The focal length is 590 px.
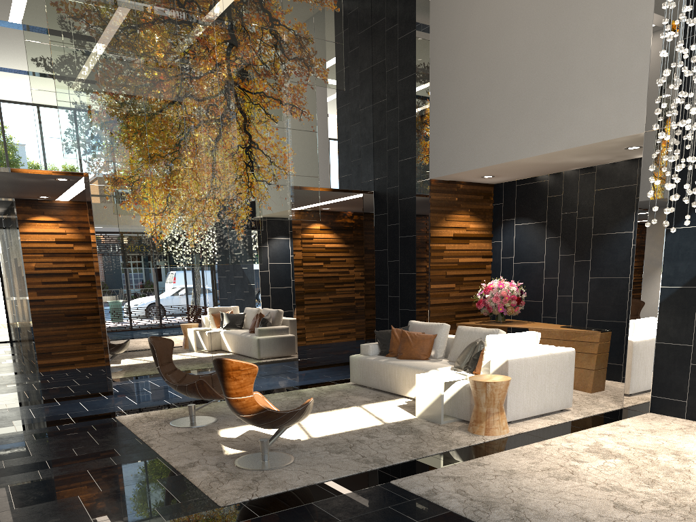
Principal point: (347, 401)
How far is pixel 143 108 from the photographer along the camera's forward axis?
660cm

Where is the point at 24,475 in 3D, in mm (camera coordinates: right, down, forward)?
(-2591, 590, 4699)

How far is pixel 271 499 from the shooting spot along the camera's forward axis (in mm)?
4058

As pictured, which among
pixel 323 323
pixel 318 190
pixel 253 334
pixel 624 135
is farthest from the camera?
pixel 323 323

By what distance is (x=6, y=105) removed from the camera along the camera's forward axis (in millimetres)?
6663

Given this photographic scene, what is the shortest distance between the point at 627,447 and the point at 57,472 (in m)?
4.74

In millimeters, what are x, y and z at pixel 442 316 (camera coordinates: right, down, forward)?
(1441, -1307, 8971)

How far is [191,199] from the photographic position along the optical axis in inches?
278

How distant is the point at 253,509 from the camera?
3.90 metres

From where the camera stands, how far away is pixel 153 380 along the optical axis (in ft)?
26.6

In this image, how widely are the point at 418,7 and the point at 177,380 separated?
6241 millimetres

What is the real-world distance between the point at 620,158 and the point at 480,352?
10.7 feet

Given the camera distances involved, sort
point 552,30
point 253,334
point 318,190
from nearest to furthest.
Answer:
point 552,30 → point 318,190 → point 253,334

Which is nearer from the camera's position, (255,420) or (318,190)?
(255,420)

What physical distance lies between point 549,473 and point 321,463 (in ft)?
5.82

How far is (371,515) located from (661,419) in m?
3.68

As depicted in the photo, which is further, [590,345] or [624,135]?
[590,345]

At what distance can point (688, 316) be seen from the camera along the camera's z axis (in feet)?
18.7

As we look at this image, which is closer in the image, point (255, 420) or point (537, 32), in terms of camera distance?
point (255, 420)

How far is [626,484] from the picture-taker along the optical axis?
13.6ft

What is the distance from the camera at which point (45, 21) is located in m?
6.73

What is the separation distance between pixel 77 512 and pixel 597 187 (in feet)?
23.7

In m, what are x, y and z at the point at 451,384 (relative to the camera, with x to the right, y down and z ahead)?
(1.06, -0.18, 5.99)
